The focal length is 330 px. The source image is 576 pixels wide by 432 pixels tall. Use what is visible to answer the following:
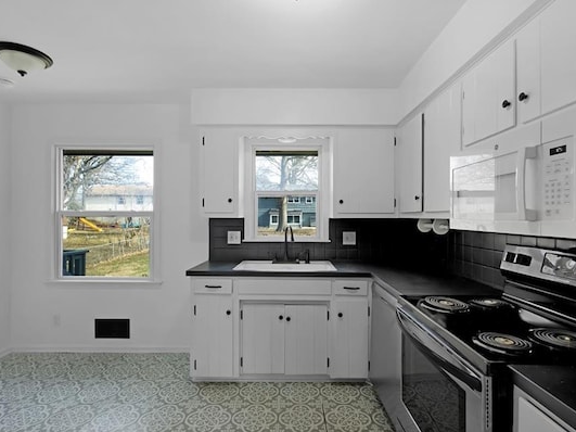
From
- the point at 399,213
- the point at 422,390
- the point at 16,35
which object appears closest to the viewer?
the point at 422,390

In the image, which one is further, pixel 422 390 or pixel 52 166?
pixel 52 166

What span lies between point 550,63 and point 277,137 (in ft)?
6.67

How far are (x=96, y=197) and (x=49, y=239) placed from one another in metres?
0.61

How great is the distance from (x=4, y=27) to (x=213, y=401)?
2733 millimetres

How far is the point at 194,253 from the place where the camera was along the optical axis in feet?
10.7

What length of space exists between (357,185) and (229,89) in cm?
140

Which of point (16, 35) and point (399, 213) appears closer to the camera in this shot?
point (16, 35)

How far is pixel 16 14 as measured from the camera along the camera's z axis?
1.81 m

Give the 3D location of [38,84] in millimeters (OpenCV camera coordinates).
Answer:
(-2122, -1124, 2789)

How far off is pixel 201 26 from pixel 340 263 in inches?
84.2

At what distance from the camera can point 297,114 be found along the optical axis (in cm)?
284

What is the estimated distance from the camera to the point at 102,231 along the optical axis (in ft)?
11.1

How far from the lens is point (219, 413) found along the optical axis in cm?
224

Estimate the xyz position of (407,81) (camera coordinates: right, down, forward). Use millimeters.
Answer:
(950, -1067, 2571)

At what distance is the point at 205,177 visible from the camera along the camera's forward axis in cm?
288

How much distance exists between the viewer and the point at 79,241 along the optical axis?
11.1 feet

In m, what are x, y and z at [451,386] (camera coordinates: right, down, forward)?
(0.62, 0.64, 1.23)

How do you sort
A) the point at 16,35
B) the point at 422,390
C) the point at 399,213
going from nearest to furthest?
the point at 422,390, the point at 16,35, the point at 399,213

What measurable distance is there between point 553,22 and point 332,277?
1.92 metres

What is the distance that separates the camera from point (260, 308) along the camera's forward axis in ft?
8.45

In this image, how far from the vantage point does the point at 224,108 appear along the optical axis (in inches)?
112

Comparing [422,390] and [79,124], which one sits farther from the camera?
[79,124]
